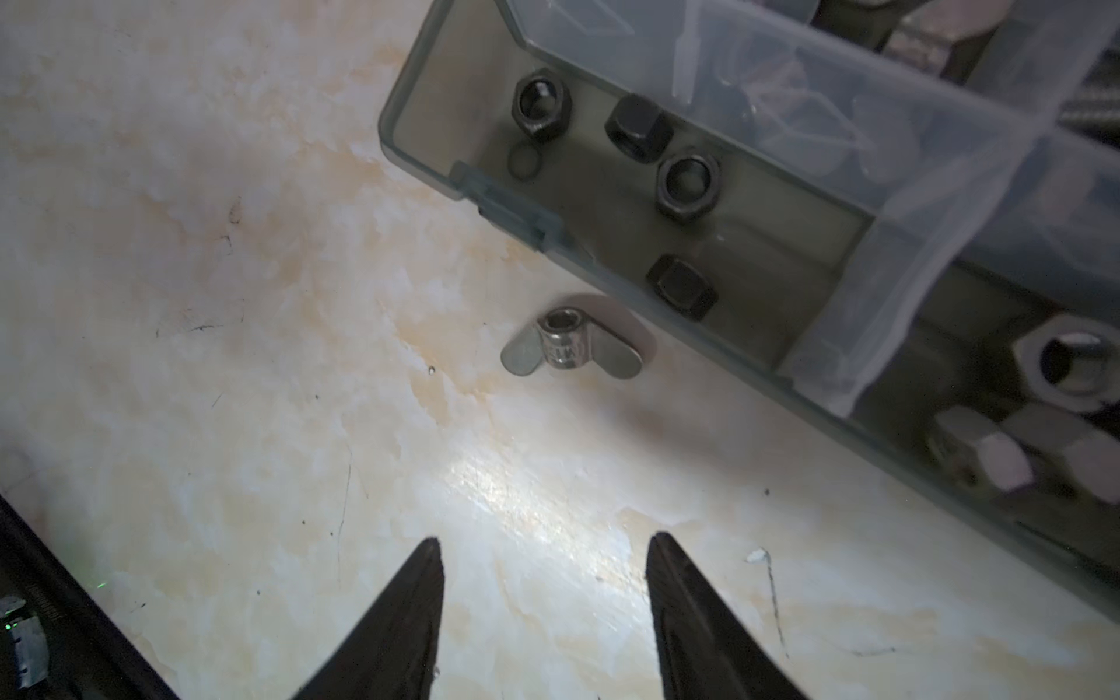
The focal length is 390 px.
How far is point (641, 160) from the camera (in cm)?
14.5
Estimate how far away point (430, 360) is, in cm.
17.6
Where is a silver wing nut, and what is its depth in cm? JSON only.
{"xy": [560, 348], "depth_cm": 14.0}
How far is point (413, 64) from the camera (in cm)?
12.3
